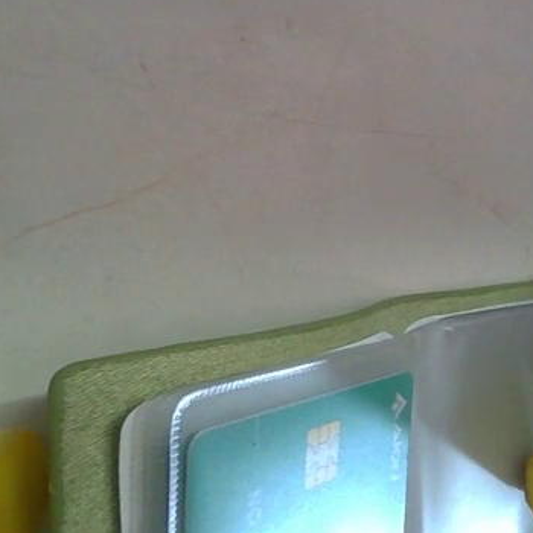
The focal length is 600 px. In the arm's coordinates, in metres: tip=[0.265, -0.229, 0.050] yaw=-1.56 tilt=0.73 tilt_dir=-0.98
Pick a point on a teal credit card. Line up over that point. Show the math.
Teal credit card: pixel (296, 488)
Where the gripper would land: (282, 421)
Gap right in the image ~ 0.002 m
Gap up in the image ~ -0.014 m
Image right, in the arm's axes = (cos(yaw), sin(yaw)) = (cos(-1.56), sin(-1.56)) = (0.011, -1.000)
Image up, in the arm's axes = (-sin(yaw), cos(yaw)) = (1.000, 0.011)
Move = gap right * image right + gap up * image up = 0.002 * (0.011, -1.000) + (-0.014) * (1.000, 0.011) = (-0.014, -0.002) m
Goal = tip + move = (0.265, -0.229) + (-0.014, -0.002) = (0.251, -0.231) m
Length of the move = sqrt((-0.014)**2 + (-0.002)**2) = 0.014 m
Lined up before the move (within 0.02 m)? 0.014 < 0.02, so yes
